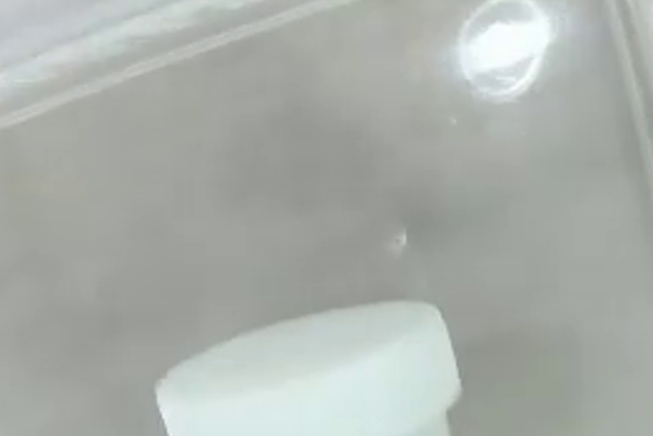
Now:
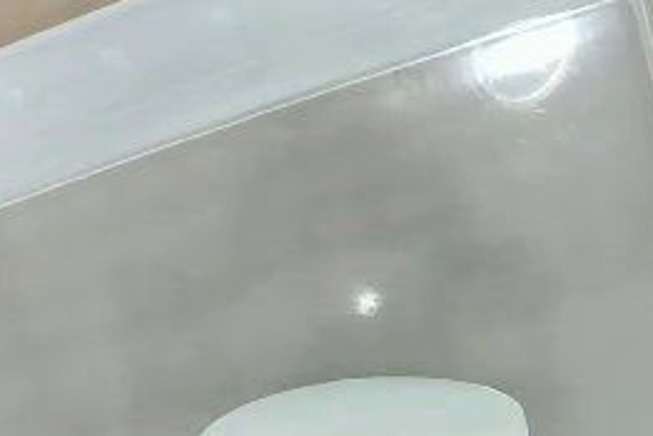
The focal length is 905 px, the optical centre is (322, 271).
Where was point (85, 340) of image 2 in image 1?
[93, 248]
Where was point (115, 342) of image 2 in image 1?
[121, 250]
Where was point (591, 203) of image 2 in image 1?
[555, 121]
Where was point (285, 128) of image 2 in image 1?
[277, 51]
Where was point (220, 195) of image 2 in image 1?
[219, 112]
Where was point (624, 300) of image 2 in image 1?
[588, 213]
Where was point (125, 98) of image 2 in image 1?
out of view
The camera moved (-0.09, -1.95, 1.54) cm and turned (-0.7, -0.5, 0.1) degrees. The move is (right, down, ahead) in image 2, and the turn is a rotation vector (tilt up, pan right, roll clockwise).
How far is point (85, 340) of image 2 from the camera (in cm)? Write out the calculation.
Same point in image 1: (93, 248)
Lens distortion: small
Corrected for the turn = (93, 248) rotated by (0.7, 0.5, -0.1) degrees = (101, 237)
Disparity in y = 237 - 340 = -103 px
Pixels from centre = 237 - 271 = -34 px
Depth = (focal length * move down - pixels from centre * move ahead) / disparity = (905 * (-1.95) - (-34) * 1.54) / (-103) = (-1764.75 - (-52.36)) / (-103) = -1712.39 / (-103) = 16.6 cm
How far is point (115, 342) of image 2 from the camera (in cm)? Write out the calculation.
Same point in image 1: (121, 250)
Lens distortion: small
Corrected for the turn = (121, 250) rotated by (0.7, 0.5, -0.1) degrees = (129, 239)
Disparity in y = 239 - 342 = -103 px
Pixels from centre = 239 - 271 = -32 px
Depth = (focal length * move down - pixels from centre * move ahead) / disparity = (905 * (-1.95) - (-32) * 1.54) / (-103) = (-1764.75 - (-49.28)) / (-103) = -1715.47 / (-103) = 16.7 cm
